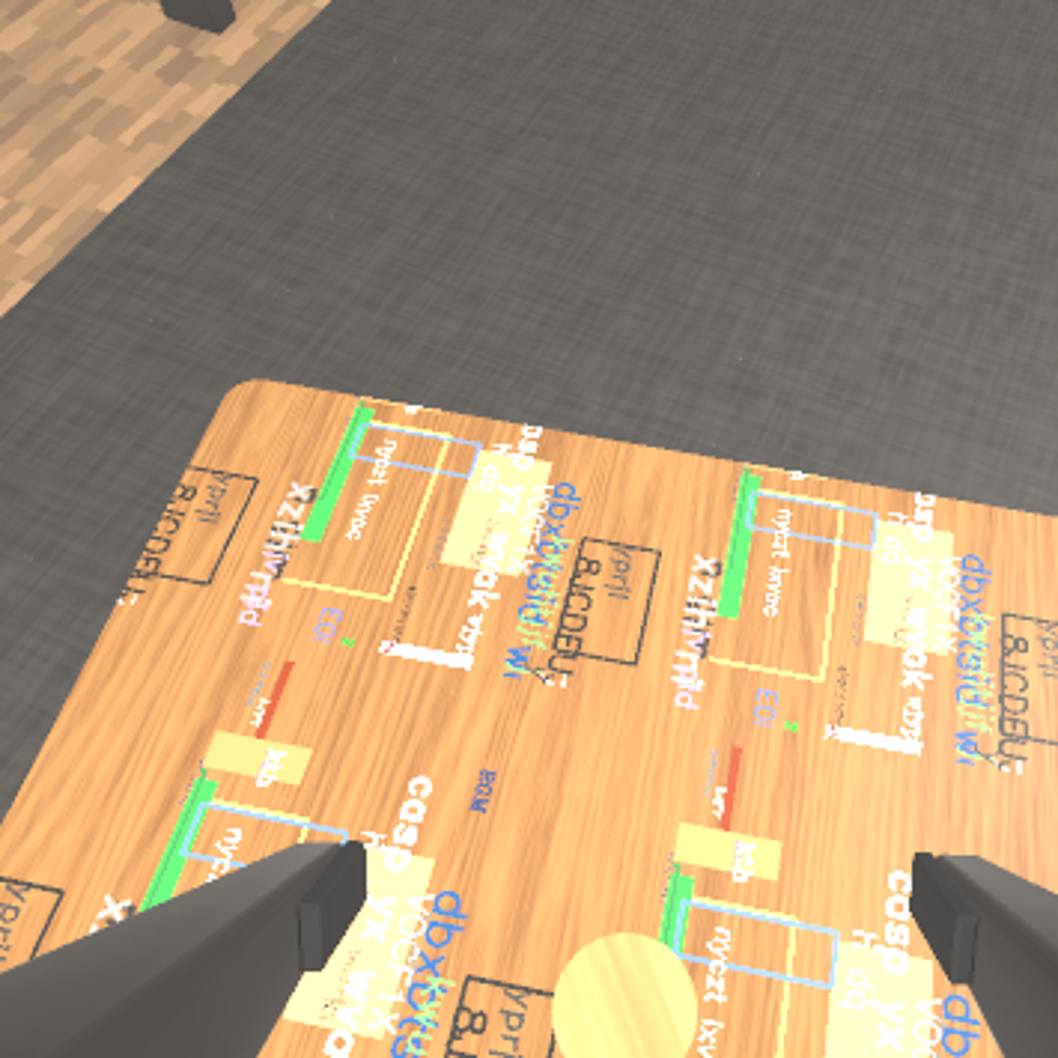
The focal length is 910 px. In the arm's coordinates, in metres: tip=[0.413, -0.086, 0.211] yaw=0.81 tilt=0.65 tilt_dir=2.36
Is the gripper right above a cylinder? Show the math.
Cylinder: pixel (624, 1011)
Where the gripper would land if it went straight down: (628, 982)
Offset right in the image ~ -0.001 m
Offset up in the image ~ -0.006 m
Image right, in the arm's axes = (cos(yaw), sin(yaw)) = (cos(0.81), sin(0.81)) = (0.689, 0.724)
Image up, in the arm's axes = (-sin(yaw), cos(yaw)) = (-0.724, 0.689)
Move = offset right * image right + offset up * image up = -0.001 * (0.689, 0.724) + (-0.006) * (-0.724, 0.689) = (0.004, -0.005) m
Target = tip + move = (0.413, -0.086) + (0.004, -0.005) = (0.417, -0.091) m
Length of the move = sqrt(0.004**2 + (-0.005)**2) = 0.006 m
Lined up (within 0.02 m)? 0.006 < 0.02, so yes
